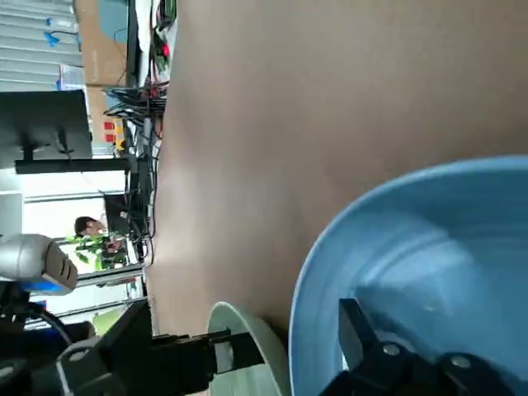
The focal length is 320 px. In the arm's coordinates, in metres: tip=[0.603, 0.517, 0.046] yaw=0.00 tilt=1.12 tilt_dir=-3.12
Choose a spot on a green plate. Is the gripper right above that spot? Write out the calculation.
Green plate: at (262, 379)
Going straight down, the gripper lands at: (330, 291)
Offset right in the picture ~ -0.065 m
Offset up in the picture ~ -0.095 m
Picture right, in the arm's axes = (cos(yaw), sin(yaw)) = (cos(0.00), sin(0.00)) = (1.000, 0.000)
Picture up, in the arm's axes = (-sin(yaw), cos(yaw)) = (0.000, 1.000)
Move = offset right * picture right + offset up * picture up = -0.065 * (1.000, 0.000) + (-0.095) * (0.000, 1.000) = (-0.065, -0.095) m
New position = tip + move = (0.603, 0.517) + (-0.065, -0.095) = (0.538, 0.422) m
Length of the move = sqrt((-0.065)**2 + (-0.095)**2) = 0.115 m
Lined up (within 0.02 m)? 0.115 >= 0.02, so no
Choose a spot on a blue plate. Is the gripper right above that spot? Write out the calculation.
Blue plate: at (427, 249)
Going straight down, the gripper lands at: (330, 291)
Offset right in the picture ~ 0.062 m
Offset up in the picture ~ 0.041 m
Picture right, in the arm's axes = (cos(yaw), sin(yaw)) = (cos(0.00), sin(0.00)) = (1.000, 0.000)
Picture up, in the arm's axes = (-sin(yaw), cos(yaw)) = (0.000, 1.000)
Move = offset right * picture right + offset up * picture up = 0.062 * (1.000, 0.000) + 0.041 * (0.000, 1.000) = (0.062, 0.041) m
New position = tip + move = (0.603, 0.517) + (0.062, 0.041) = (0.665, 0.558) m
Length of the move = sqrt(0.062**2 + 0.041**2) = 0.074 m
Lined up (within 0.02 m)? 0.074 >= 0.02, so no
